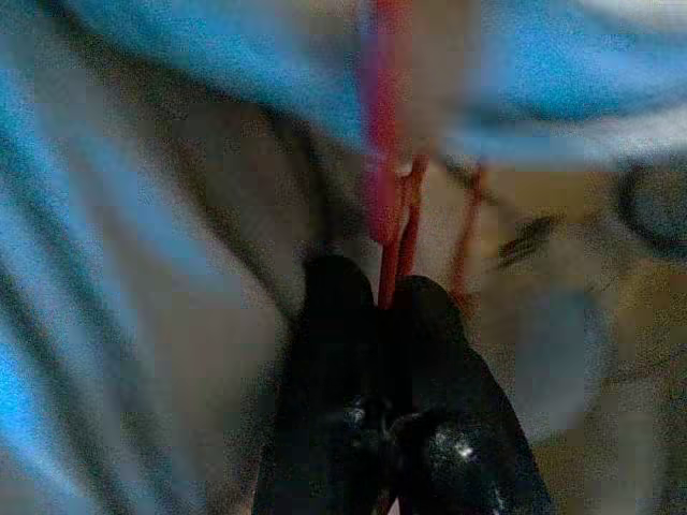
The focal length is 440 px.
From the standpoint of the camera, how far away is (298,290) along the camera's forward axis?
7.5 centimetres

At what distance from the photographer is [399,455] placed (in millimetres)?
60

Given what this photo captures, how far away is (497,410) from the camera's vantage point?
0.061 meters

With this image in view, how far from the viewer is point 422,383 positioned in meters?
0.063

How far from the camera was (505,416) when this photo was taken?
61 millimetres

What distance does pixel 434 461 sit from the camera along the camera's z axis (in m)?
0.056

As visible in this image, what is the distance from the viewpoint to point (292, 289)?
0.244 feet
